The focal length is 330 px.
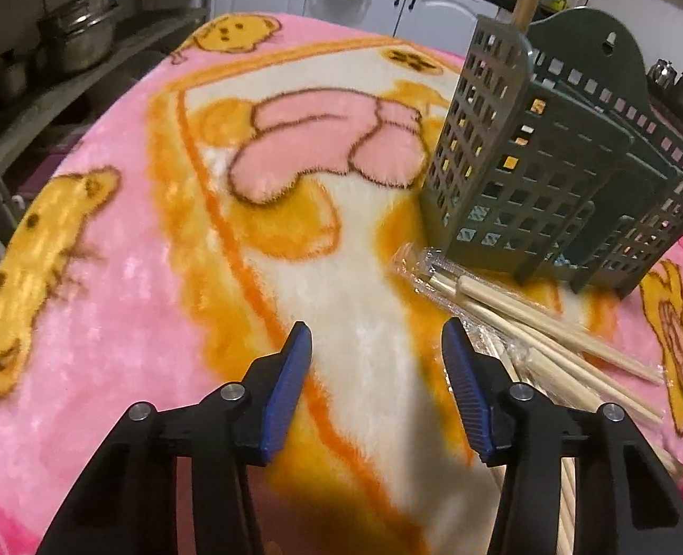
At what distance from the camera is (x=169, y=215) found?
0.515 feet

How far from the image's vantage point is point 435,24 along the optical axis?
1.035 m

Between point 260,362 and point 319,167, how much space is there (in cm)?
13.8

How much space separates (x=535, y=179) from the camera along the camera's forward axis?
0.118 meters

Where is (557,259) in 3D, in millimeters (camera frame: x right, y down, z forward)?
(128, -9, 162)

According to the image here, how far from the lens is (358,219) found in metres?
0.177

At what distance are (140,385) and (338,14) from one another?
145.7 centimetres

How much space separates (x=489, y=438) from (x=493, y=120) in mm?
112

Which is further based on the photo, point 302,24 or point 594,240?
point 302,24

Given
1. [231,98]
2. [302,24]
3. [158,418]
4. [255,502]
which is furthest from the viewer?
[302,24]

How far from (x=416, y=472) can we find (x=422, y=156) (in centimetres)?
20.6

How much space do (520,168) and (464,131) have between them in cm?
3.8

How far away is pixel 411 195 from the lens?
0.197 metres

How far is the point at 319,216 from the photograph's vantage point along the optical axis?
173 millimetres

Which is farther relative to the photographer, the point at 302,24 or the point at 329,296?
the point at 302,24

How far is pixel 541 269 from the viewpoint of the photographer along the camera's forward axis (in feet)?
0.553

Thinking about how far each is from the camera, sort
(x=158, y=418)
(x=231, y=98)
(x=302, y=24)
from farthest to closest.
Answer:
1. (x=302, y=24)
2. (x=231, y=98)
3. (x=158, y=418)

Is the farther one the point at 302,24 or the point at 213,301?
the point at 302,24

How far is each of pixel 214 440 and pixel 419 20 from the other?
1.513m

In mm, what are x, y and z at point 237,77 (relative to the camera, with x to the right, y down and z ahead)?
(-103, -185, 255)

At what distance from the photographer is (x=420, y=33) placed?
1079 millimetres

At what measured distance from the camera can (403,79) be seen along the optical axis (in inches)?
12.33

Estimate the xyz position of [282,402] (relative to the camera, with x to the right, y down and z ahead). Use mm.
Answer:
(-17, 35, 86)
